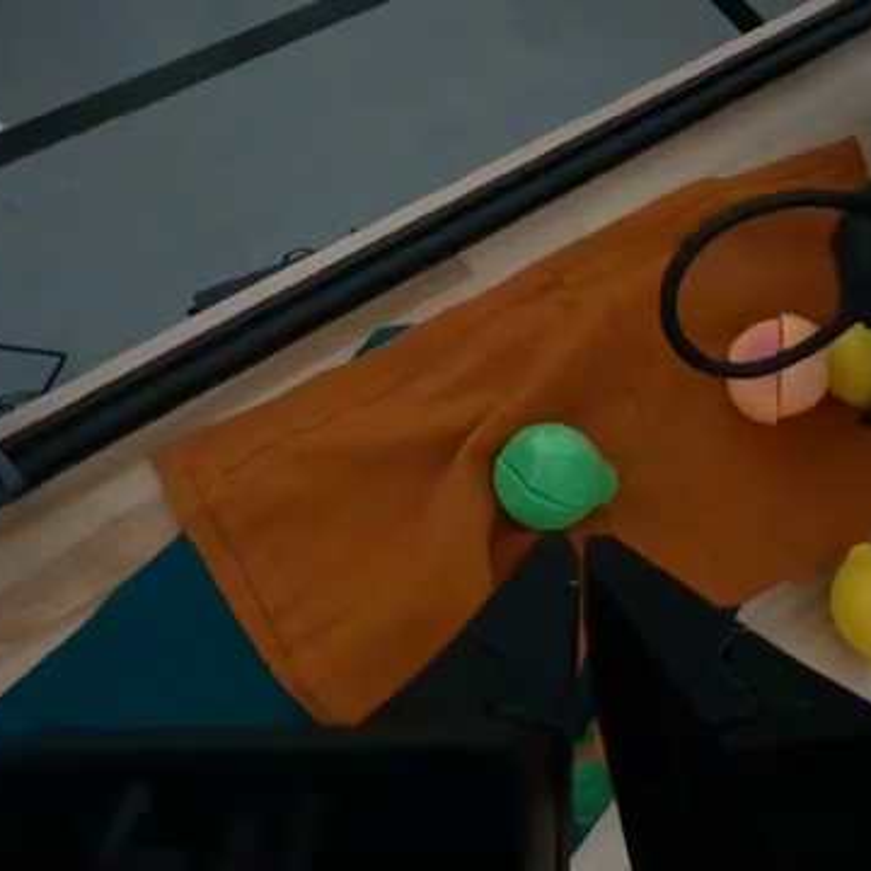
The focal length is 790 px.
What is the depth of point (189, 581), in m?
0.356
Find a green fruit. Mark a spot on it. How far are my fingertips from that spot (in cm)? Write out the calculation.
Where the fingertips would meet: at (583, 580), depth ≈ 11.0 cm
Green fruit: at (557, 480), depth ≈ 35.3 cm
Ahead = object depth − fingertip depth = 35.3 − 11.0 = 24.3 cm
Right of the fingertips ≈ 1.1 cm
Down from the fingertips ≈ -0.3 cm
Straight-line distance = √(ahead² + right² + down²) = √(24.3² + 1.1² + (-0.3)²) = 24.3 cm
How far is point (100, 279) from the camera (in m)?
1.322
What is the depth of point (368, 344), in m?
0.408
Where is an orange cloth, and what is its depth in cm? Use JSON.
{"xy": [352, 533], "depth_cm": 37.0}
